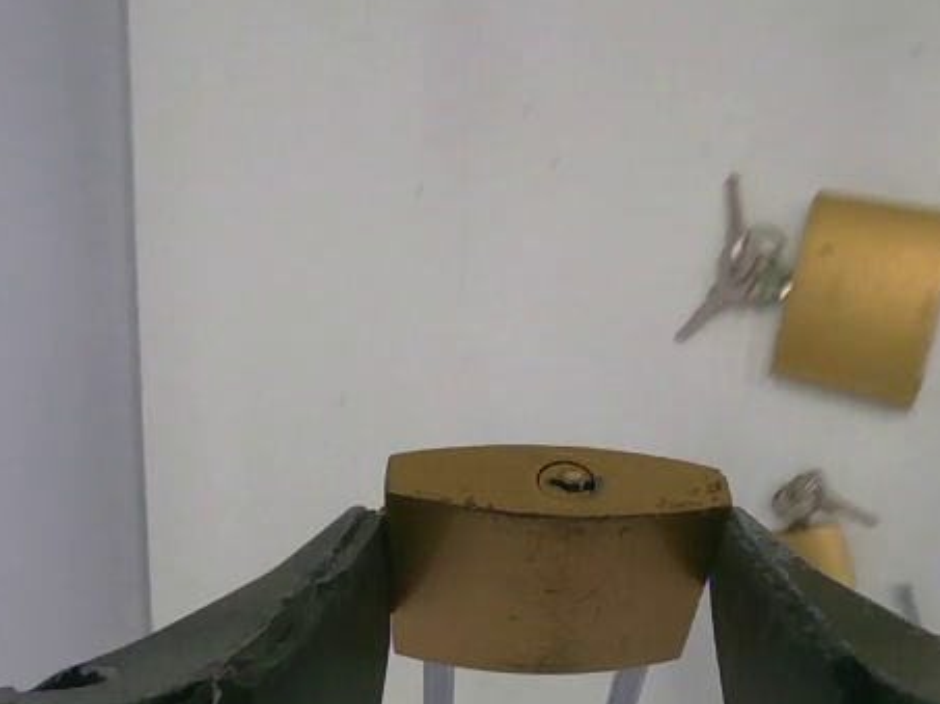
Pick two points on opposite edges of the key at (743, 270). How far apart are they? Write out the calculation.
Actual size ≈ 3.0 cm
Endpoints: (717, 262), (789, 285)
Apparent size = √((789 − 717)² + (285 − 262)²) = 76 px
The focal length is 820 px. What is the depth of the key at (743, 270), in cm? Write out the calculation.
Depth = focal length × actual size / apparent size = 820 × 3.0 / 76 = 32.4 cm
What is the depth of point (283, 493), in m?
0.457
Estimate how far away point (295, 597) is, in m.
0.099
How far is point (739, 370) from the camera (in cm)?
31.6
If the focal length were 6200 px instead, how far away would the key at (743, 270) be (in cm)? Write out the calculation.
Depth = focal length × actual size / apparent size = 6200 × 3.0 / 76 = 244.7 cm
